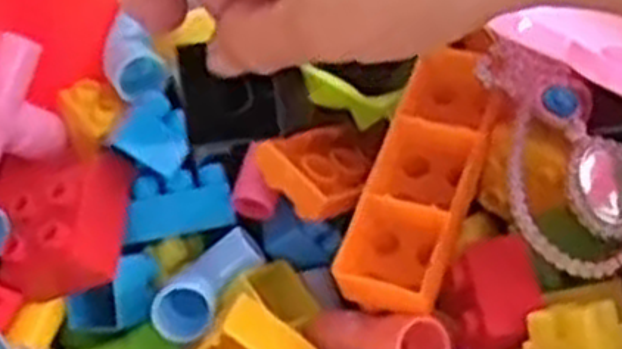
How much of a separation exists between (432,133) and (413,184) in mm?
19

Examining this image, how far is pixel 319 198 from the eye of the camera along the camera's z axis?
365 millimetres

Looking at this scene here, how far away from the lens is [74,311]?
1.263 ft

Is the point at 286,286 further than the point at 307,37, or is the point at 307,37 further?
the point at 286,286

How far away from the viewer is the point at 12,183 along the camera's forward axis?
0.398 metres

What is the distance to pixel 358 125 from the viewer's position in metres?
0.397

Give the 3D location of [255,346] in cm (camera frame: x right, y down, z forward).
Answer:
(-1.6, 5.2, 34.3)

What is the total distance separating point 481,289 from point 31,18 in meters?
0.179

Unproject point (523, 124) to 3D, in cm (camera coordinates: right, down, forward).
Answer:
(6.5, -1.5, 34.0)

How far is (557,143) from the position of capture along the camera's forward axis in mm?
345

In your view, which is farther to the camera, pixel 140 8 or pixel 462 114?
pixel 462 114

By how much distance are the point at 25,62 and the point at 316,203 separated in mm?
110

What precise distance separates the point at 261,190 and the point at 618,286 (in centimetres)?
12.3

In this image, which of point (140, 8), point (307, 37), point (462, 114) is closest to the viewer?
point (307, 37)

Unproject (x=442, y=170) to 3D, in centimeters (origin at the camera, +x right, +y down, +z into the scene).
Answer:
(4.3, -0.1, 36.4)

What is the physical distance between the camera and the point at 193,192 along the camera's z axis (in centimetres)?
39.4

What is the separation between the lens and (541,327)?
1.042 feet

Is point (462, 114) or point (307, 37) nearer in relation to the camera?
point (307, 37)

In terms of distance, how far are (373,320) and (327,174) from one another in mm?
55

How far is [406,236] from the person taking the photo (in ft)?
1.167

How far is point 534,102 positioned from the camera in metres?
0.349

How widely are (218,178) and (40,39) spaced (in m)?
0.077

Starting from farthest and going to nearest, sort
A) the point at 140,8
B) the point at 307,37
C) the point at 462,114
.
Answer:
1. the point at 462,114
2. the point at 140,8
3. the point at 307,37
